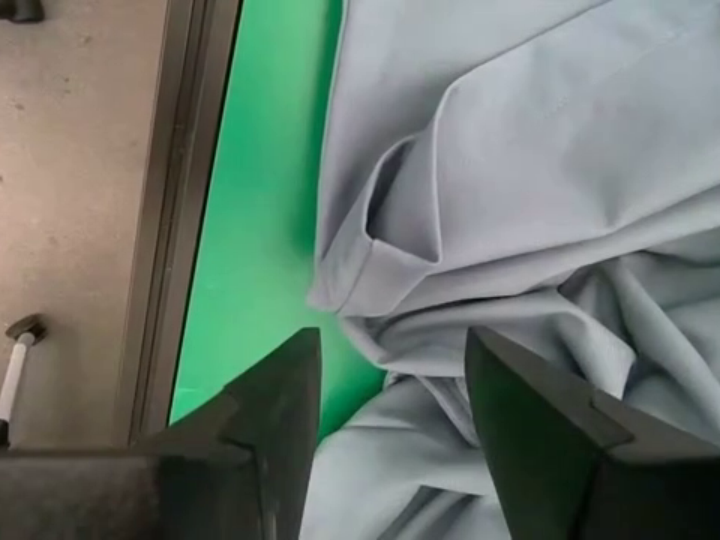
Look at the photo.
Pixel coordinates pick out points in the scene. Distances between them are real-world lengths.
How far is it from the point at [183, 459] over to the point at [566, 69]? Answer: around 17.2 cm
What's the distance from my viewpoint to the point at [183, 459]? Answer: around 3.8 cm
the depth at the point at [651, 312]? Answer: around 17.6 cm
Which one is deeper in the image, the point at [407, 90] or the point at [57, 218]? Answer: the point at [57, 218]
